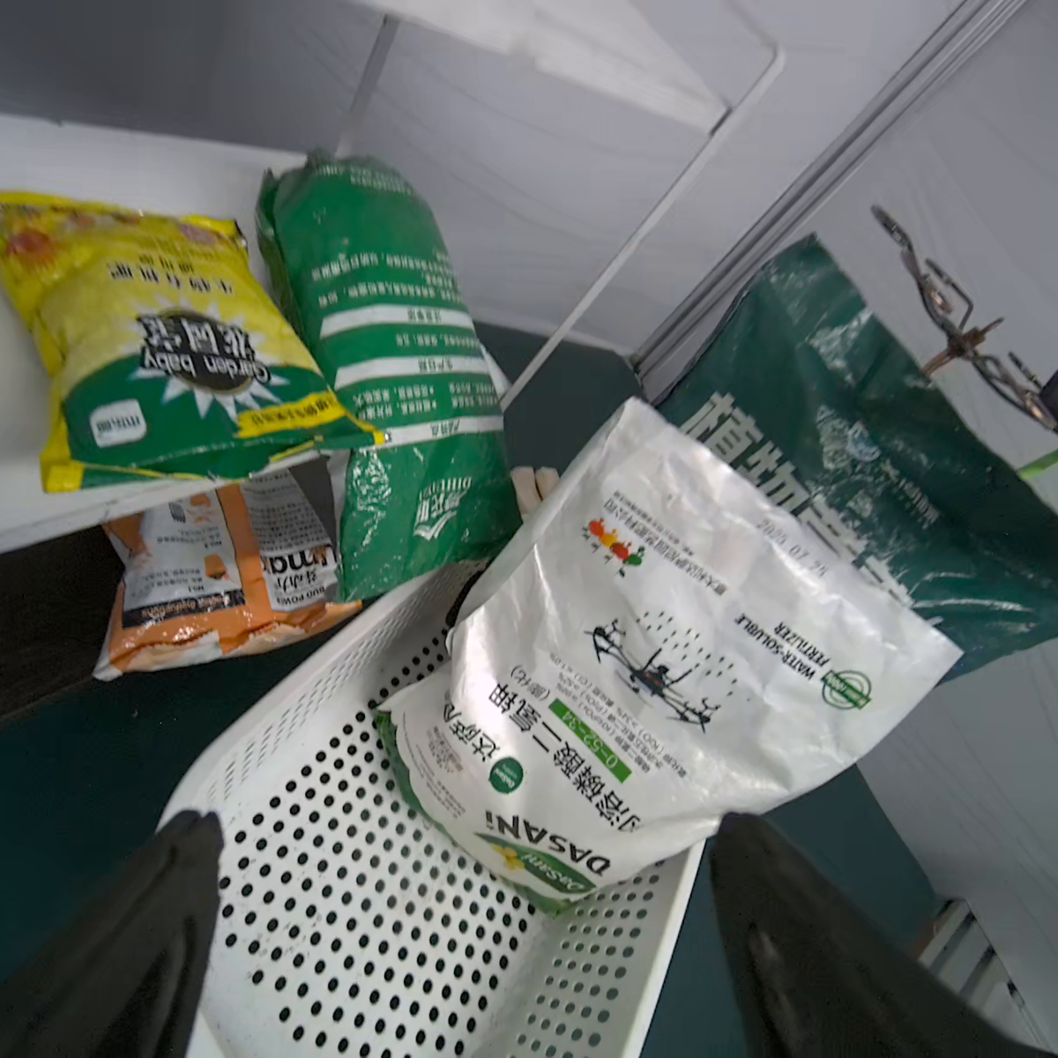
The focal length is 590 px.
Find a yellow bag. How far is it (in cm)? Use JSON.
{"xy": [187, 391], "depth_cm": 19.7}
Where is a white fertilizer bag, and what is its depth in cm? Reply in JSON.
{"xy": [686, 666], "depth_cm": 28.1}
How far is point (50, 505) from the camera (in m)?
0.194
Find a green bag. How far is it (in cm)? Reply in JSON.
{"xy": [809, 402], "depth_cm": 29.0}
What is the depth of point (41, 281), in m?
0.206
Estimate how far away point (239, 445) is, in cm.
20.0
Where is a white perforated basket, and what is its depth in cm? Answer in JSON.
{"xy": [381, 953], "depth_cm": 33.0}
